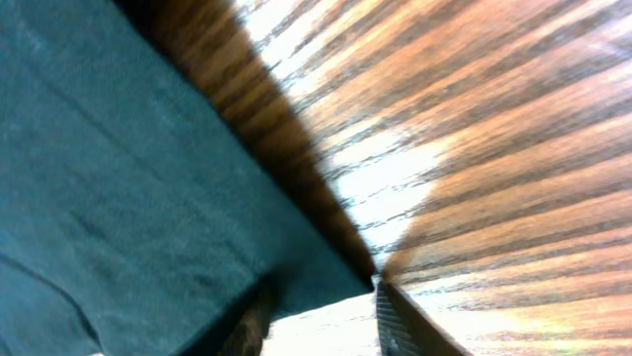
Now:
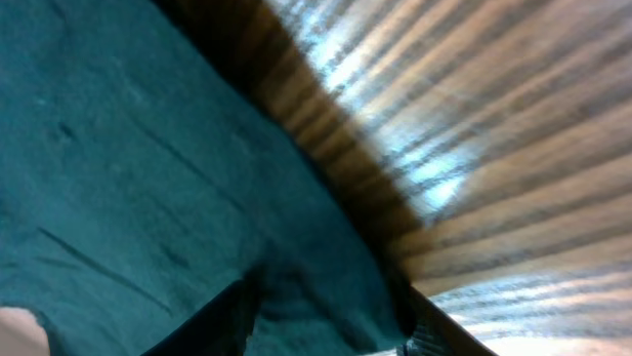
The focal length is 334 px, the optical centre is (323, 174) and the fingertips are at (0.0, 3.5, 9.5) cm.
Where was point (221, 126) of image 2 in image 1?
[137, 89]
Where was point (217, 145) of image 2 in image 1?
[133, 109]
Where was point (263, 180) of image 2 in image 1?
[186, 151]
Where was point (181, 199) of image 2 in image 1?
[94, 165]
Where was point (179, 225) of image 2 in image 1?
[94, 192]
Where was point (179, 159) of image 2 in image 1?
[89, 122]
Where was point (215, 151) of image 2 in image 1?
[131, 116]
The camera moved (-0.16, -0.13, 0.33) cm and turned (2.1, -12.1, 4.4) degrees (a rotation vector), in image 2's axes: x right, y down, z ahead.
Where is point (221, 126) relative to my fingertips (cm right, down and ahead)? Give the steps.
In image 1: (137, 89)
Lens distortion: small
Corrected for the turn = (137, 89) rotated by (-2.1, 12.1, -4.4) degrees = (217, 119)
Parallax in y = 119 − 126 = -7 px, too small to triangulate
Depth ≈ 7.5 cm
Right of the camera = (x − centre x) × depth ÷ focal length = (221 − 323) × 7.5 ÷ 334 = -2.3 cm
Down from the camera = (y − centre y) × depth ÷ focal length = (126 − 174) × 7.5 ÷ 334 = -1.1 cm
Offset = (right, down, depth) − fingertips = (-2.3, -1.1, 7.5) − (0.0, 3.5, 9.5) = (-2.3, -4.6, -2.0) cm
Between the fingers? no
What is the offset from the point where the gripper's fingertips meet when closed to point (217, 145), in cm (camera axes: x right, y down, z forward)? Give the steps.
In image 1: (133, 109)
Lens distortion: small
Corrected for the turn = (133, 109) rotated by (-2.1, 12.1, -4.4) degrees = (215, 138)
Parallax in y = 138 − 145 = -7 px, too small to triangulate
Depth ≈ 7.9 cm
Right of the camera = (x − centre x) × depth ÷ focal length = (217 − 323) × 7.9 ÷ 334 = -2.5 cm
Down from the camera = (y − centre y) × depth ÷ focal length = (145 − 174) × 7.9 ÷ 334 = -0.7 cm
Offset = (right, down, depth) − fingertips = (-2.5, -0.7, 7.9) − (0.0, 3.5, 9.5) = (-2.5, -4.2, -1.6) cm
Between the fingers? no
